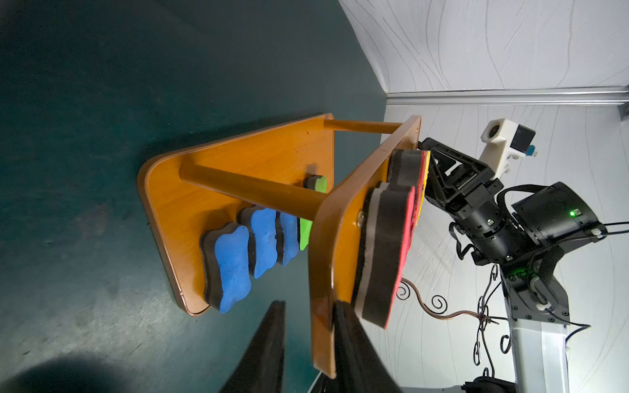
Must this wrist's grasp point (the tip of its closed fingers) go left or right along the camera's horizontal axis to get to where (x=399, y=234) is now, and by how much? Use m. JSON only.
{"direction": "right", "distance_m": 0.042}

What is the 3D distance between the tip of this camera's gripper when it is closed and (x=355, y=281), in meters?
0.031

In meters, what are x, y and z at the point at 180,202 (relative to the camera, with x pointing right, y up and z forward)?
(-0.098, -0.008, 0.166)

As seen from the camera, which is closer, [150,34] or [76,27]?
[76,27]

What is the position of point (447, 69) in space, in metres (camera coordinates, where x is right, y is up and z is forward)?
(0.341, 0.281, 0.549)

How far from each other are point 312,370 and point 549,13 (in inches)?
30.12

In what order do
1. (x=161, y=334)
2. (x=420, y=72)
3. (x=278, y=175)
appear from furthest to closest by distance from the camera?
(x=420, y=72), (x=278, y=175), (x=161, y=334)

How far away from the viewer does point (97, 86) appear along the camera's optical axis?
122mm

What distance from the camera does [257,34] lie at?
0.699 ft

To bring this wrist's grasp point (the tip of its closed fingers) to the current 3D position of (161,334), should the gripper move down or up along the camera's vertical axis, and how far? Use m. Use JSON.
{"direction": "down", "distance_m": 0.059}

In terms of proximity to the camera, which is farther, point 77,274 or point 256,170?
point 256,170

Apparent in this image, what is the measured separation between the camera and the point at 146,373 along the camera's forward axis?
172mm

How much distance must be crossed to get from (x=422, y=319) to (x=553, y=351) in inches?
18.61

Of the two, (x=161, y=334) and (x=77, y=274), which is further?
(x=161, y=334)

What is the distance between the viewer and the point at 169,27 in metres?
0.148

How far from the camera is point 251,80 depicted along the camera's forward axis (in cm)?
21.6

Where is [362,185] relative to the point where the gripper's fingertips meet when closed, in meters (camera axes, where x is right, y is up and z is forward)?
(0.025, 0.053, 0.013)

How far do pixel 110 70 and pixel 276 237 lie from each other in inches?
7.14

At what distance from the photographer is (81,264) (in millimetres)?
129

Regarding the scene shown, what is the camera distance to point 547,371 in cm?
30.5

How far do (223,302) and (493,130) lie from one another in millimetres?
390

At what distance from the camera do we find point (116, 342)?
151 millimetres

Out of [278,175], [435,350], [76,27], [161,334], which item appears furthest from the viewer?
[435,350]

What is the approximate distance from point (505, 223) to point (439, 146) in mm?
130

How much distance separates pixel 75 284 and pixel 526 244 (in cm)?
45.8

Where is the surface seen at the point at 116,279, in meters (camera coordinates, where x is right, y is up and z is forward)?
(-0.128, -0.055, 0.145)

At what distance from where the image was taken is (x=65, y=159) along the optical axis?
116mm
